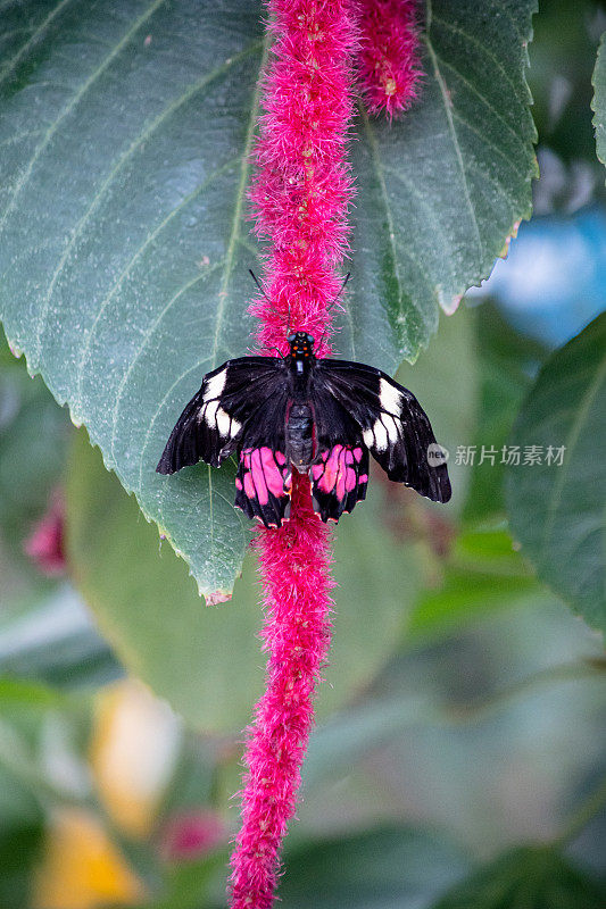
the black butterfly located at (306, 432)_width: 6.5 centimeters
depth of the black butterfly located at (306, 432): 33.1 centimeters
the green leaf located at (224, 632) range from camera: 47.6 centimeters
